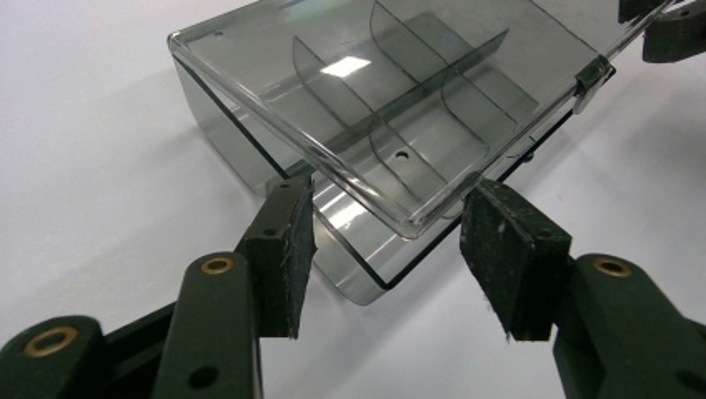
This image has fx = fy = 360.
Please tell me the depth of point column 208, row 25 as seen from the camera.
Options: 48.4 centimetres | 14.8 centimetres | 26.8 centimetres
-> 14.8 centimetres
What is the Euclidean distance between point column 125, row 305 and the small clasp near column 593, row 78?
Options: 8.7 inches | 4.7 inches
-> 8.7 inches
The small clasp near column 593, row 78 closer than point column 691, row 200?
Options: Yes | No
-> Yes
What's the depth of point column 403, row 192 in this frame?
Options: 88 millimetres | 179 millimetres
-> 179 millimetres
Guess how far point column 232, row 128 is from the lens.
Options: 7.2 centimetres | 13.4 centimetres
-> 13.4 centimetres
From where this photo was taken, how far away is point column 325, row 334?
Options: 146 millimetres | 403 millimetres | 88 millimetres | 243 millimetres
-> 146 millimetres
